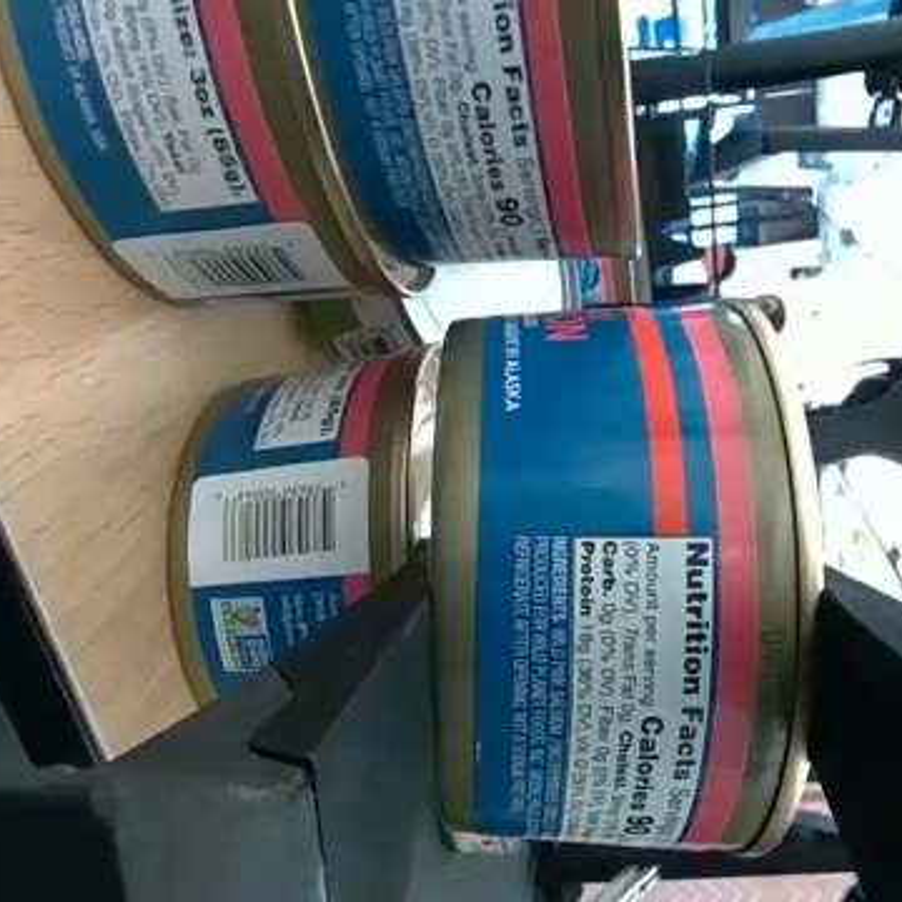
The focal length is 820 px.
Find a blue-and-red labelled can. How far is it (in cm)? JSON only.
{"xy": [612, 565], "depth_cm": 9.1}
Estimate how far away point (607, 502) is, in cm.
9.2
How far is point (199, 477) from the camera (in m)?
0.14
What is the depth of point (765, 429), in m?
0.10
